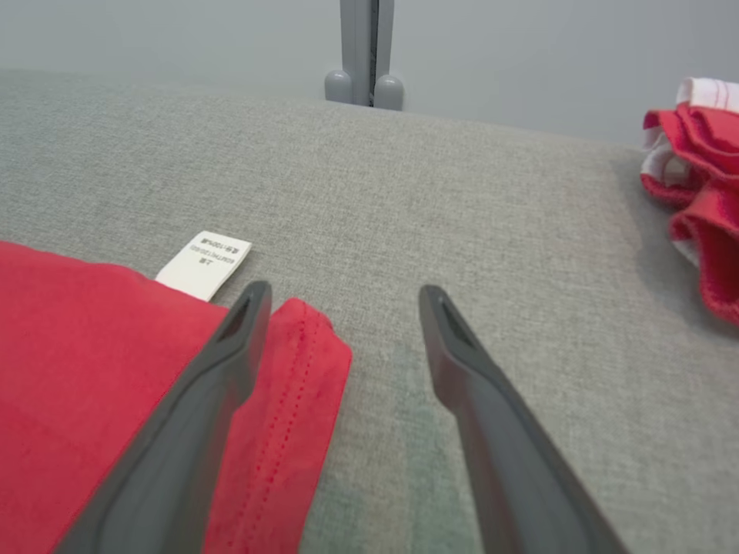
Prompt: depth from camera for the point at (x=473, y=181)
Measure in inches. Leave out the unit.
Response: 7.9

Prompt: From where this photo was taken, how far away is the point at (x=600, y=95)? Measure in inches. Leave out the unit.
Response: 18.0

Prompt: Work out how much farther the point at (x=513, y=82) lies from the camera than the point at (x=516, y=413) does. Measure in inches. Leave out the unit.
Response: 15.8

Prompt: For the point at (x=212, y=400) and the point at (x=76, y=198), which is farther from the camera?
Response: point at (x=76, y=198)

